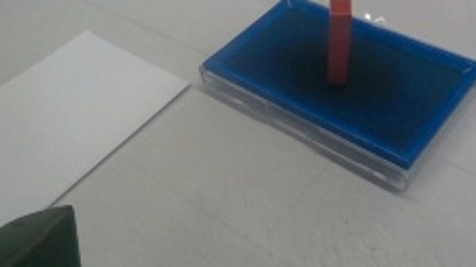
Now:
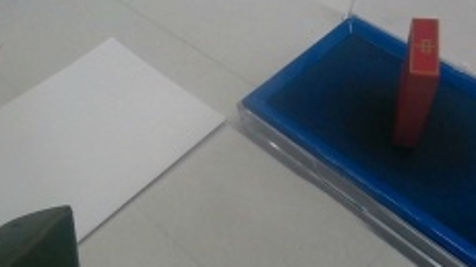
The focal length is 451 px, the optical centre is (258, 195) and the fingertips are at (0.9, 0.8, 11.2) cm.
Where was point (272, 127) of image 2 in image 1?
[229, 82]
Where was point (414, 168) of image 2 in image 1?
[346, 99]
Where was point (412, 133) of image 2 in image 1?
[341, 71]
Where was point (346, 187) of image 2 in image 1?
[293, 121]
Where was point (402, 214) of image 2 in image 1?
[338, 132]
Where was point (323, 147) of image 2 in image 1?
[272, 91]
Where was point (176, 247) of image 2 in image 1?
[157, 181]
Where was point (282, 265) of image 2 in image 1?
[245, 185]
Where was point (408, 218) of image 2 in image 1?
[344, 135]
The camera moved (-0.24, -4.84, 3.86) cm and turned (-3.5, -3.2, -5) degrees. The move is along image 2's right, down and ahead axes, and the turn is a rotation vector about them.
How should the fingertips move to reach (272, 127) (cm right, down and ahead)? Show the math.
Same point in image 1: (229, 82)
Lens distortion: small
With the camera's turn undone = (229, 82) rotated by (3.5, 3.2, 5) degrees = (265, 51)
Parallax in y = 51 - 127 = -76 px
Pixels from centre = 51 - 195 = -144 px
Depth = (focal length · move down - pixels from centre · move ahead) / parallax = (451 · (-4.84) - (-144) · 3.86) / (-76) = (-2182.84 - (-555.84)) / (-76) = -1627 / (-76) = 21.4 cm
Right of the camera = (x - centre x) · depth / focal length = (272 - 258) · 21.4 / 451 = 0.7 cm
Down from the camera = (y - centre y) · depth / focal length = (127 - 195) · 21.4 / 451 = -3.2 cm
Offset = (right, down, depth) - fingertips = (0.7, -3.2, 21.4) - (0.9, 0.8, 11.2) = (-0.2, -4.0, 10.2) cm
Is that point where the fingertips would close? no
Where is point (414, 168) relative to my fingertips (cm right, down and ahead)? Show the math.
Same point in image 1: (346, 99)
Lens distortion: small
With the camera's turn undone = (346, 99) rotated by (3.5, 3.2, 5) degrees = (383, 78)
Parallax in y = 78 - 168 = -90 px
Pixels from centre = 78 - 195 = -117 px
Depth = (focal length · move down - pixels from centre · move ahead) / parallax = (451 · (-4.84) - (-117) · 3.86) / (-90) = (-2182.84 - (-451.62)) / (-90) = -1731.22 / (-90) = 19.2 cm
Right of the camera = (x - centre x) · depth / focal length = (414 - 258) · 19.2 / 451 = 6.6 cm
Down from the camera = (y - centre y) · depth / focal length = (168 - 195) · 19.2 / 451 = -1.1 cm
Offset = (right, down, depth) - fingertips = (6.6, -1.1, 19.2) - (0.9, 0.8, 11.2) = (5.7, -1.9, 8.0) cm
Is that point where the fingertips would close? no
